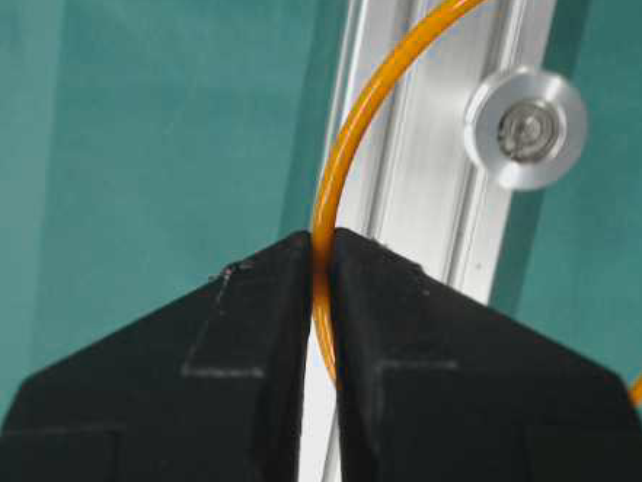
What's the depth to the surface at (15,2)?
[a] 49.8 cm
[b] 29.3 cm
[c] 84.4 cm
[b] 29.3 cm
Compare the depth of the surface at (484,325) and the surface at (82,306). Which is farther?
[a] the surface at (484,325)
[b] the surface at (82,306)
[b] the surface at (82,306)
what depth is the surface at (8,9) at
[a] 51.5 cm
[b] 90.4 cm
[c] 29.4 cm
[c] 29.4 cm
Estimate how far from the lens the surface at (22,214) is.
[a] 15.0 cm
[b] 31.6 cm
[b] 31.6 cm
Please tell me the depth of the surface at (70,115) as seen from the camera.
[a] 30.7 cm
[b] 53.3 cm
[a] 30.7 cm
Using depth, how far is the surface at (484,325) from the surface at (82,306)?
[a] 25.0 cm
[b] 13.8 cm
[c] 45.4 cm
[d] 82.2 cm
[a] 25.0 cm
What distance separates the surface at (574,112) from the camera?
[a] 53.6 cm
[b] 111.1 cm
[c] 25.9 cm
[c] 25.9 cm
